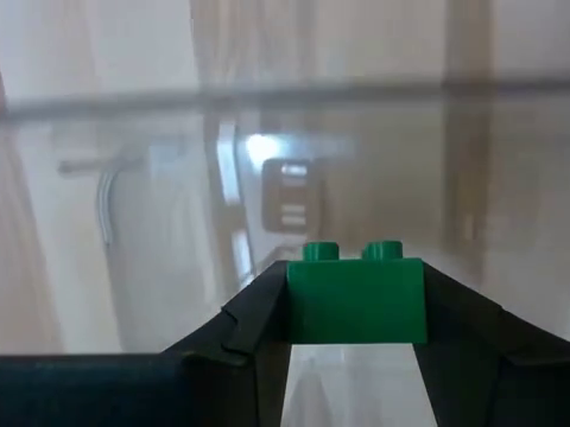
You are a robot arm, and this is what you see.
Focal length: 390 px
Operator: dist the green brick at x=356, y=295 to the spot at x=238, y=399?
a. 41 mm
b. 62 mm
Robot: a. 41 mm
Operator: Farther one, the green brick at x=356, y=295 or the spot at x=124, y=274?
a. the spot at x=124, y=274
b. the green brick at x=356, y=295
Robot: a. the spot at x=124, y=274
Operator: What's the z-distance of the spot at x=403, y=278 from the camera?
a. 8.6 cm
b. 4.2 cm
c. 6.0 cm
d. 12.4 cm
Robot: a. 8.6 cm
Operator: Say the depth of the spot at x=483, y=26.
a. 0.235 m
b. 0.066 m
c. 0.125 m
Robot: c. 0.125 m
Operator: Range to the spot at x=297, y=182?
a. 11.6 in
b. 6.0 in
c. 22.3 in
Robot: b. 6.0 in
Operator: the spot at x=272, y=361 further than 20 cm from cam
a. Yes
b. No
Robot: b. No
